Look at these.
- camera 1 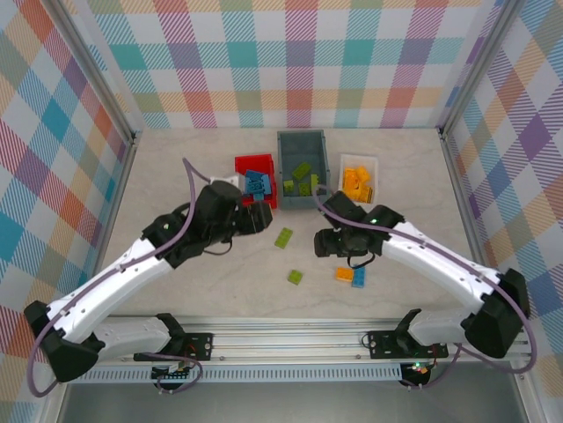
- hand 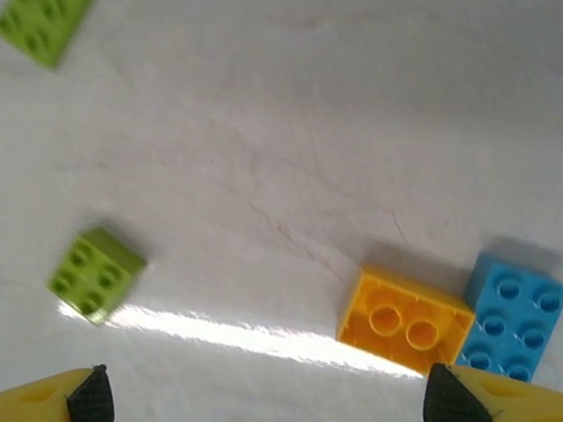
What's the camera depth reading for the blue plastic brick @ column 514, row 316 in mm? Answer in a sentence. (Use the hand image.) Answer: The camera depth at the blue plastic brick @ column 514, row 316 is 202 millimetres.
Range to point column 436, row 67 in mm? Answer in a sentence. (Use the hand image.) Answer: Seen from the camera, point column 436, row 67 lies at a depth of 209 millimetres.
